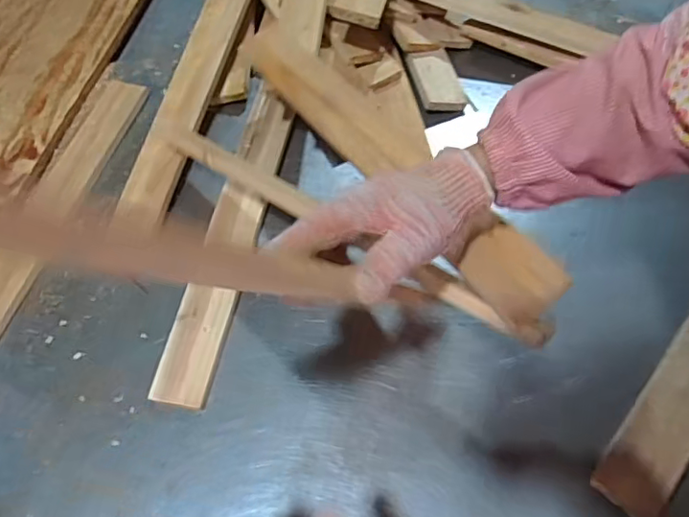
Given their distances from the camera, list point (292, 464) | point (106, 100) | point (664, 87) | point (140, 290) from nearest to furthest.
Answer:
point (664, 87)
point (292, 464)
point (140, 290)
point (106, 100)

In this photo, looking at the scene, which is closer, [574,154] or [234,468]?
[574,154]

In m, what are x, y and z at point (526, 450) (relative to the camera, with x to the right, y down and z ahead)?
(0.183, 0.193, 0.559)

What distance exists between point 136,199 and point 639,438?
2.033ft

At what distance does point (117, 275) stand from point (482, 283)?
439 mm

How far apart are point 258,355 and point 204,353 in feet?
0.192

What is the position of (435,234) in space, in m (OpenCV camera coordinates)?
(0.062, -0.016, 0.374)

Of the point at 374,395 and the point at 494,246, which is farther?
the point at 374,395

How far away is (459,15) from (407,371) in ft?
1.701

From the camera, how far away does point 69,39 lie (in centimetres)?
86.2

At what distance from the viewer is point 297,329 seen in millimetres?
625

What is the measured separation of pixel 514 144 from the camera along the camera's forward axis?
389mm

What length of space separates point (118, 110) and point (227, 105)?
155 mm

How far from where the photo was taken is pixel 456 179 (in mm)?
397

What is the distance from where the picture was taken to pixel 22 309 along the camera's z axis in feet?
2.115

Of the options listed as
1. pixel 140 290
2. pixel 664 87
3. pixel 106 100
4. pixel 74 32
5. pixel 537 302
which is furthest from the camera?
pixel 74 32

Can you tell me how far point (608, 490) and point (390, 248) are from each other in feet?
1.120

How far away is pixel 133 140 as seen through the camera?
30.59 inches

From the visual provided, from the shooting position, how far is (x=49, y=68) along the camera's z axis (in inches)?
32.47

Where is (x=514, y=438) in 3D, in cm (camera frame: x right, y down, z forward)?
(17.2, 18.3, 56.4)

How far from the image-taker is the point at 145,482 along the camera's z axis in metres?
0.548

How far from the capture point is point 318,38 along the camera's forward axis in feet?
2.390
